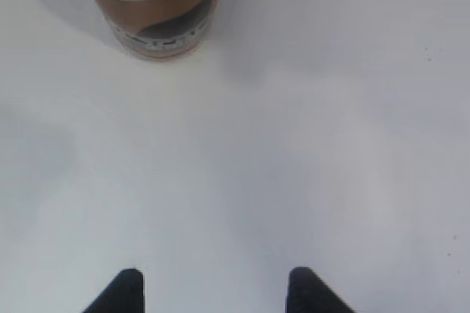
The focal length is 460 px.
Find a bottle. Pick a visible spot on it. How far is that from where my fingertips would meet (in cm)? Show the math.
Where the fingertips would meet: at (216, 300), depth ~ 12.0 cm
Bottle: at (157, 12), depth ~ 18.6 cm
Ahead = object depth - fingertip depth = 18.6 - 12.0 = 6.6 cm
Right of the fingertips ~ -2.3 cm
Down from the fingertips ~ -9.9 cm
Total distance = sqrt(ahead**2 + right**2 + down**2) = sqrt(6.6**2 + (-2.3)**2 + (-9.9)**2) = 12.1 cm
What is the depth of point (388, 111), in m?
0.287
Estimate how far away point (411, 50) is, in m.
0.285
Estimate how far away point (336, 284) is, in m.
0.293
